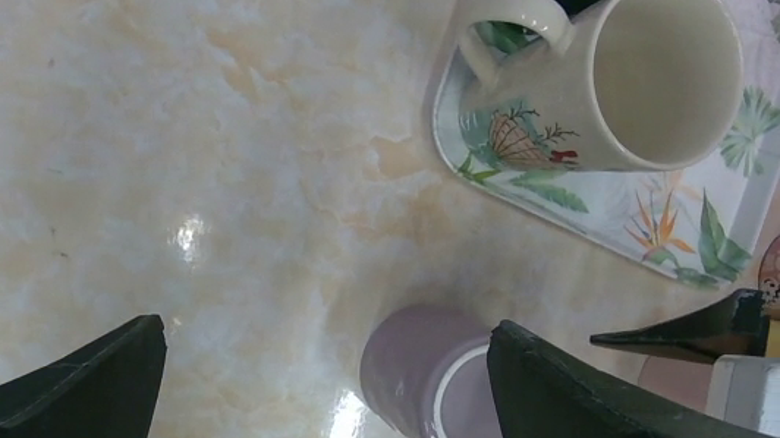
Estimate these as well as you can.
Depth-wise, of the mug at pixel x=628, y=88 and the leaf-patterned tray at pixel x=689, y=223, the nearer is the mug.
A grasp on the mug at pixel x=628, y=88 requires a jaw opening of about 78 mm.
